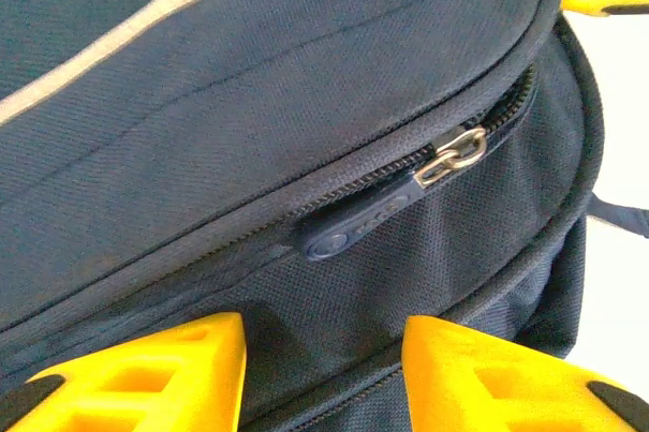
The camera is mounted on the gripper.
hand lateral shift for the brass-coloured slider at pixel (452,157): 26mm to the right
fingertip plane to the brass-coloured slider at pixel (452,157): 12mm
tool-frame move to the backpack at pixel (248,90): 16mm to the left, then 51mm up, then 17mm forward
